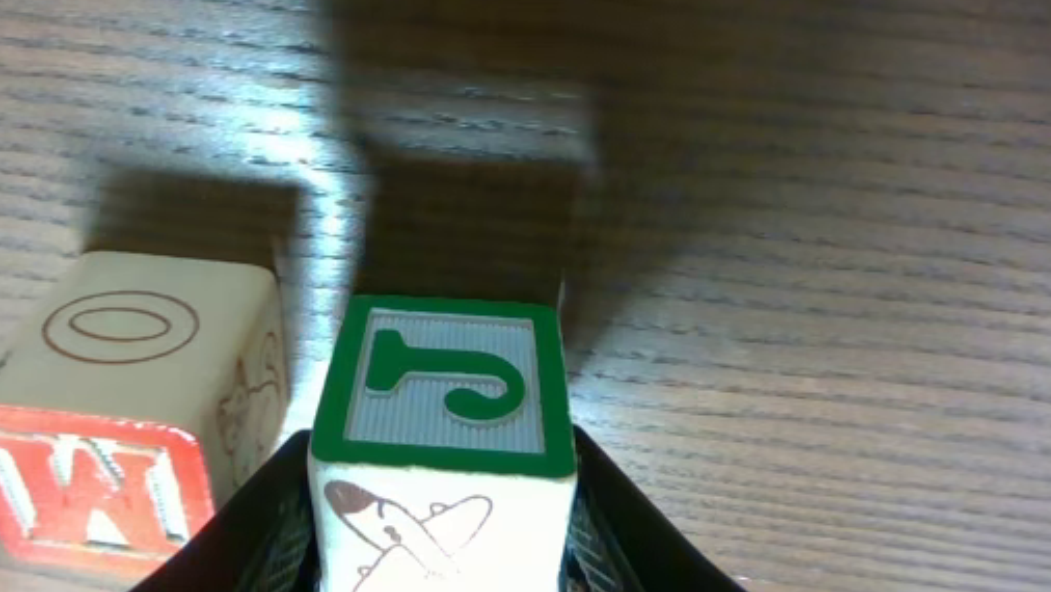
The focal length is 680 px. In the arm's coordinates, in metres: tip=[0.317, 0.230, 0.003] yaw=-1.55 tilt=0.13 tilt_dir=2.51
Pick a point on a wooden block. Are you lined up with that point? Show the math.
Wooden block: pixel (449, 385)
Spot straight below the gripper: (424, 486)
Error right in the picture ≈ 0.002 m
Error up in the picture ≈ 0.023 m
Picture right, in the arm's axes = (cos(yaw), sin(yaw)) = (cos(-1.55), sin(-1.55)) = (0.021, -1.000)
Picture up, in the arm's axes = (-sin(yaw), cos(yaw)) = (1.000, 0.021)
Move = error right × picture right + error up × picture up = 0.002 × (0.021, -1.000) + 0.023 × (1.000, 0.021) = (0.023, -0.002) m
Goal = tip + move = (0.317, 0.230) + (0.023, -0.002) = (0.340, 0.228) m
Length of the move = √(0.023² + (-0.002)²) = 0.023 m
Lined up (within 0.02 m)? 0.023 ≥ 0.02, so no
